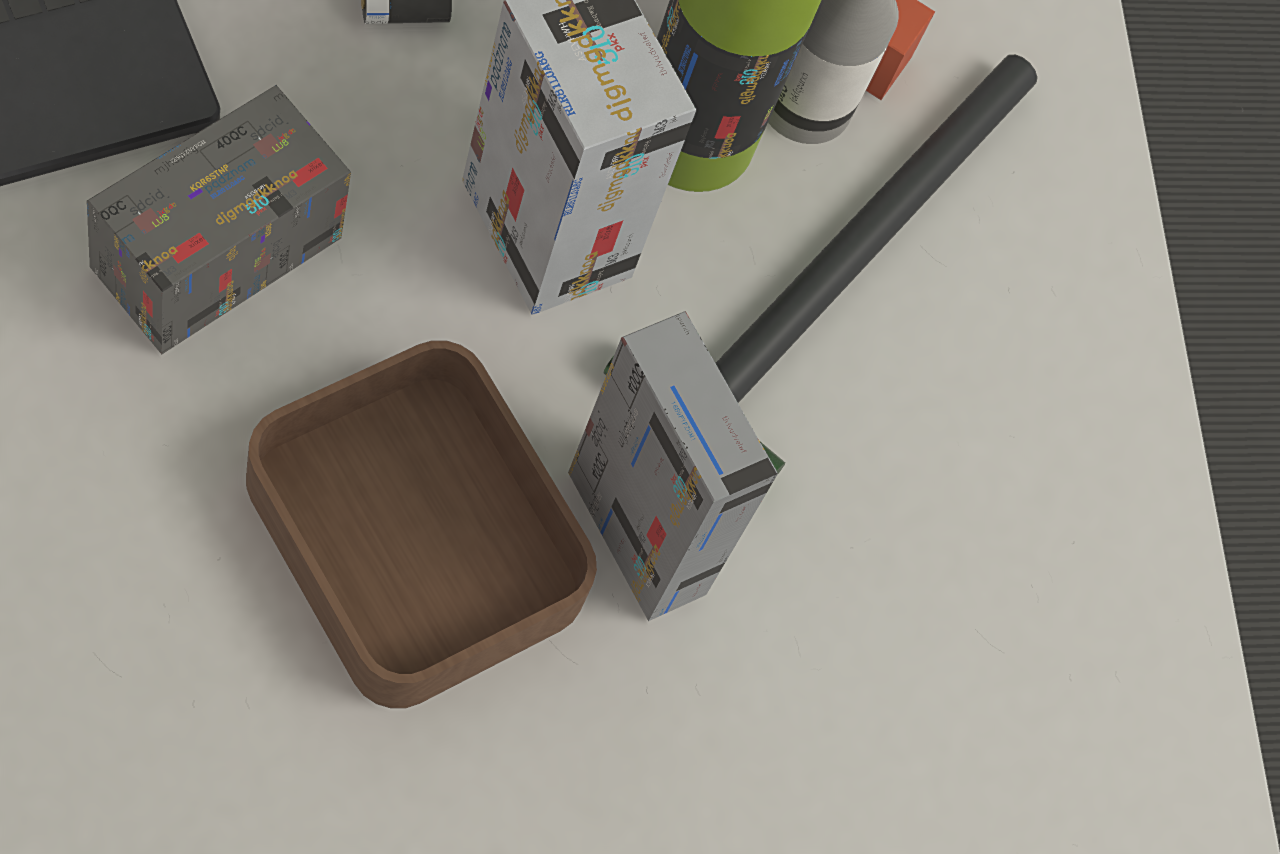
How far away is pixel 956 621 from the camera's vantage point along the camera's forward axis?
139.1 centimetres

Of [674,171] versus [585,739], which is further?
[674,171]

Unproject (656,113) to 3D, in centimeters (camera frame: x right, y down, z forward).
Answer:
(0.8, -15.7, 126.4)

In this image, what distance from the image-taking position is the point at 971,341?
4.801 ft

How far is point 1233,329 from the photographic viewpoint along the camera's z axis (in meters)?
2.515

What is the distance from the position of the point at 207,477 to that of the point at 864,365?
0.378 m

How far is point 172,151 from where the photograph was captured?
1.333 m

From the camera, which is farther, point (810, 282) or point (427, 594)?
point (810, 282)

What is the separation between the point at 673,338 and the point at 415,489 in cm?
20.5

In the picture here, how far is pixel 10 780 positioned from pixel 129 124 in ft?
1.237

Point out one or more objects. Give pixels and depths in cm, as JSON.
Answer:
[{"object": "tray", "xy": [418, 522], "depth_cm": 135.5}]

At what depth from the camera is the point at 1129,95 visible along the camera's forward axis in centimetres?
155.3

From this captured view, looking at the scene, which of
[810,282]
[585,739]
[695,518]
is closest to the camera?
[695,518]

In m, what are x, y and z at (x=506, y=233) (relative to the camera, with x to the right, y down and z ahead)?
(-0.075, -0.108, 1.407)

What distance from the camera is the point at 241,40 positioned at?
145.7 cm

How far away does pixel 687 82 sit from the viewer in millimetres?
1375

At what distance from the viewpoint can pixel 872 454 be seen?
4.668 ft

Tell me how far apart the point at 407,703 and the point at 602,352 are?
0.780ft
